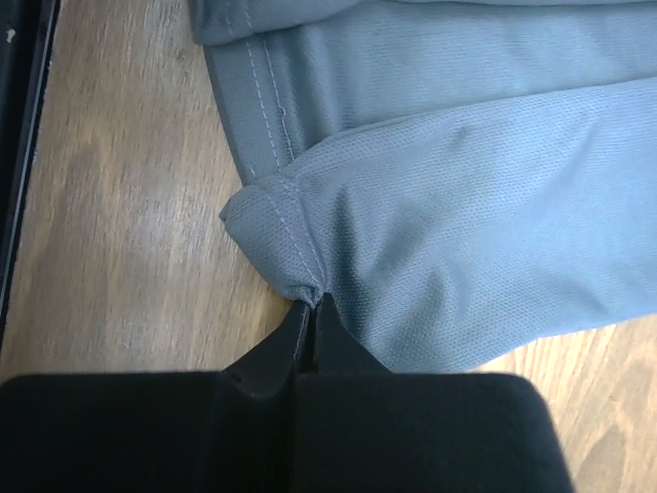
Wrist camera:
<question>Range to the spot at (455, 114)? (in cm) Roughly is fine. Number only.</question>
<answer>14</answer>
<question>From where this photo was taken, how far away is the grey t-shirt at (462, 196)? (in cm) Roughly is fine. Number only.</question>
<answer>15</answer>
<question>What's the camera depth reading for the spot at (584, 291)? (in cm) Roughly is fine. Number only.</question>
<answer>16</answer>
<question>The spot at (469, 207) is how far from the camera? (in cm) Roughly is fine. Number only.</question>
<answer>15</answer>
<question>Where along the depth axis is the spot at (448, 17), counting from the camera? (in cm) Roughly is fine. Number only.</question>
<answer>14</answer>
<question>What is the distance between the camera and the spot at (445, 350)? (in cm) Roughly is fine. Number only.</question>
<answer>15</answer>
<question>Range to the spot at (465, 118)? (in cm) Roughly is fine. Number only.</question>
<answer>15</answer>
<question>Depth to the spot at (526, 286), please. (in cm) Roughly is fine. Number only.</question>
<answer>16</answer>
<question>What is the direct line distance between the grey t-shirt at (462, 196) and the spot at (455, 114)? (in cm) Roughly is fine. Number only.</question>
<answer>3</answer>
